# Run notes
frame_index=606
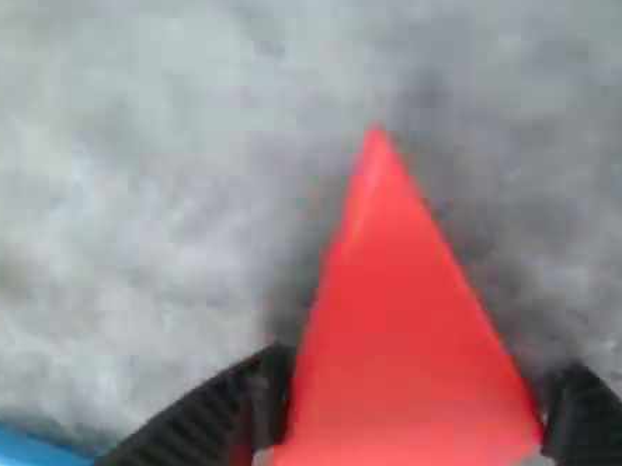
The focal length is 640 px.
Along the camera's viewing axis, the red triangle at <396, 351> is 4.1 inches out.
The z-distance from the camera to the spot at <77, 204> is 4.2 inches.
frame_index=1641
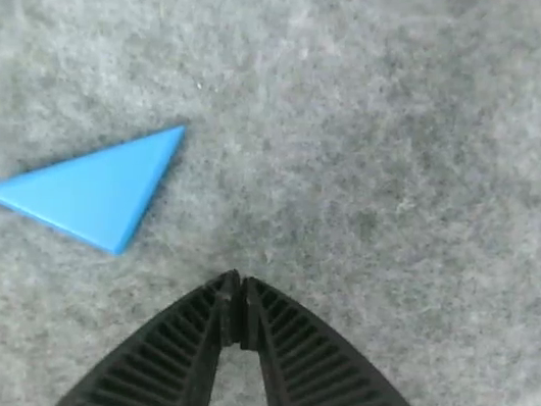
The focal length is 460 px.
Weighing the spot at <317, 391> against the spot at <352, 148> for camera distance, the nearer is the spot at <317, 391>.
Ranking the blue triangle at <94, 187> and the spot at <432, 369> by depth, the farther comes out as the spot at <432, 369>.
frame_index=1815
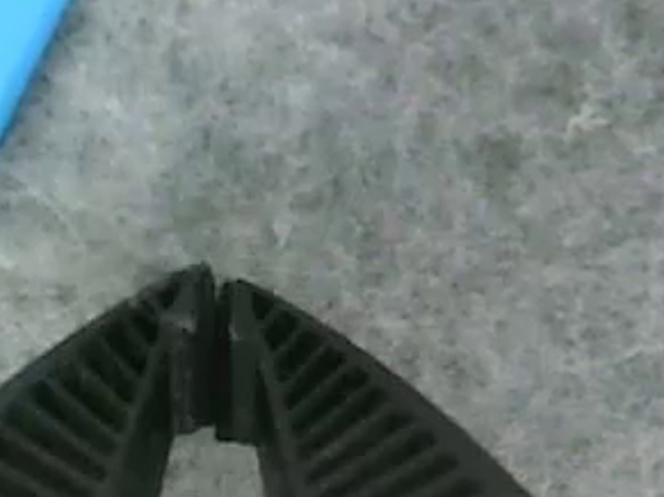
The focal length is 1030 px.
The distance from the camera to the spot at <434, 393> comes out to 5.2 inches.
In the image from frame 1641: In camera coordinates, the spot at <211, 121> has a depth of 4.5 inches.
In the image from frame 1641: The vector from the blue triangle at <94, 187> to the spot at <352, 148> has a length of 2.5 inches.
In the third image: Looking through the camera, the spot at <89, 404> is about 4.1 inches away.
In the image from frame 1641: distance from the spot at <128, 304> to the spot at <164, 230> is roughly 0.8 inches
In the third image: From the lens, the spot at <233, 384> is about 4.4 inches away.
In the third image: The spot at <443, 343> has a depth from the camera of 5.1 inches.
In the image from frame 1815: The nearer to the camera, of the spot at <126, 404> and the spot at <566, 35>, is the spot at <126, 404>.
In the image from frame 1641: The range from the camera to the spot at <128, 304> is 4.6 inches.
